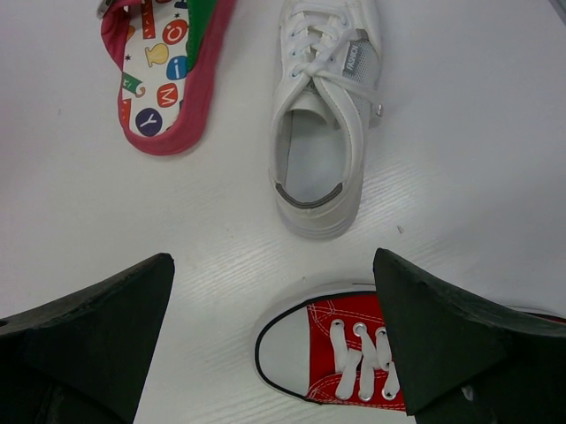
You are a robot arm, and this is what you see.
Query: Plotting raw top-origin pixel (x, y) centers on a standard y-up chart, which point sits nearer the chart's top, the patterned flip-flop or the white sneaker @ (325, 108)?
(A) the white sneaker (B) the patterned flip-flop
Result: (A)
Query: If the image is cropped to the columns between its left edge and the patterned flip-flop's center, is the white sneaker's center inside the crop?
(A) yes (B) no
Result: (B)
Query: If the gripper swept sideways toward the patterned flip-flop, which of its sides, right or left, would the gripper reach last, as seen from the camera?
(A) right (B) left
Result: (B)
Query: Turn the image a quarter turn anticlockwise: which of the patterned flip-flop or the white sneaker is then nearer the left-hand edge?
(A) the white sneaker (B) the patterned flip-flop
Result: (B)
